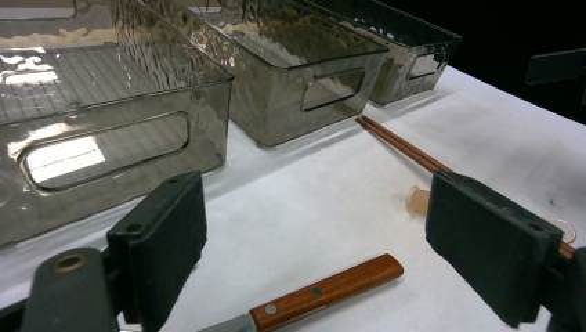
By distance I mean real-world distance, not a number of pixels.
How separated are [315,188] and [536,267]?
7.11 inches

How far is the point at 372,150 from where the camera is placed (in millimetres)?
299

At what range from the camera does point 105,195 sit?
0.180 metres

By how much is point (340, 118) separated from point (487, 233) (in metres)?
0.254

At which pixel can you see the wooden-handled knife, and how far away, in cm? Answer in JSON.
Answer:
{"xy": [325, 292], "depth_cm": 16.5}

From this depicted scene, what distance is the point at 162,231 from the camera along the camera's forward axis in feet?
0.198

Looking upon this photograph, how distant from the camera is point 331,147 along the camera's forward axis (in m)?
0.289

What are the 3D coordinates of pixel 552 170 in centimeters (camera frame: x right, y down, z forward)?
(29.2, 0.5, 33.5)

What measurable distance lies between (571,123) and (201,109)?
549 millimetres

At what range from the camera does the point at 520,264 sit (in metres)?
0.067

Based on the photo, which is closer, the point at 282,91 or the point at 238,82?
the point at 282,91

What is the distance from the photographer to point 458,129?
0.369 m

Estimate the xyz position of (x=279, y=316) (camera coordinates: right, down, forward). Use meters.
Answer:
(-0.007, 0.076, 0.151)

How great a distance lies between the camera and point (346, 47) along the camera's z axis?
1.117 feet

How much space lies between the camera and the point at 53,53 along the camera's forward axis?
0.320 m

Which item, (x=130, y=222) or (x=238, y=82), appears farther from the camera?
(x=238, y=82)

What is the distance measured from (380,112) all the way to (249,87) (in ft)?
0.600

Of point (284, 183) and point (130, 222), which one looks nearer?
point (130, 222)
